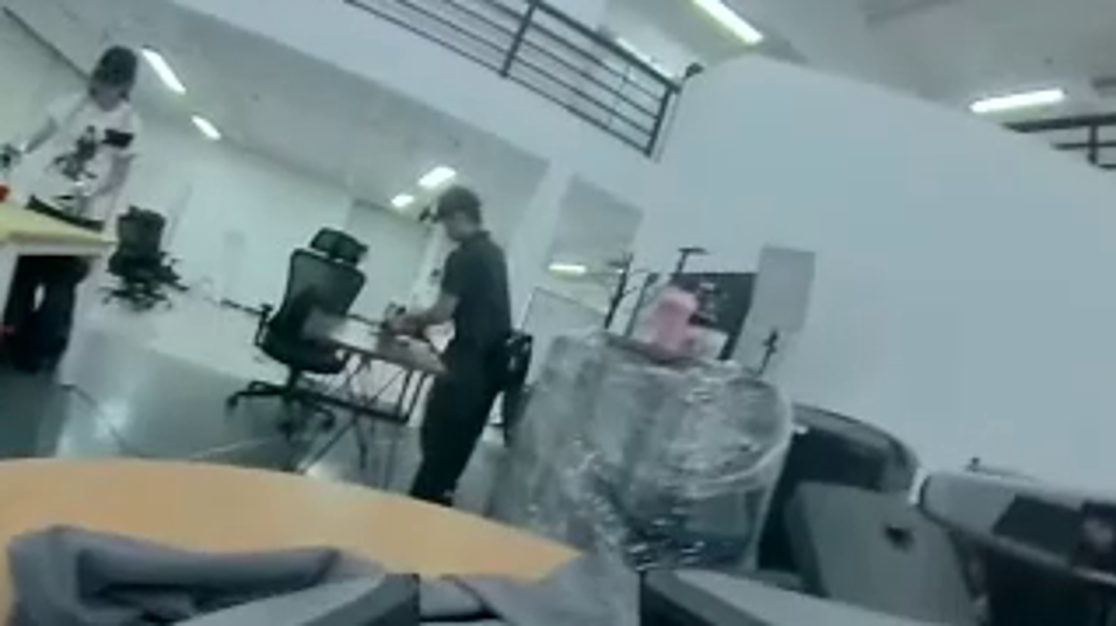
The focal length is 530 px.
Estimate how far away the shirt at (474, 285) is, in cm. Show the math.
True size ≈ 52.8 cm
Edges: (470, 240), (482, 358)
Size in pixels = √((482 - 470)² + (358 - 240)²) = 119 px
Distance = focal length · true size / size in pixels = 530 · 52.8 / 119 = 235.2 cm
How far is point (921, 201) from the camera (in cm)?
220.0
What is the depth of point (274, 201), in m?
6.928
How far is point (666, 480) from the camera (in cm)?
113.9
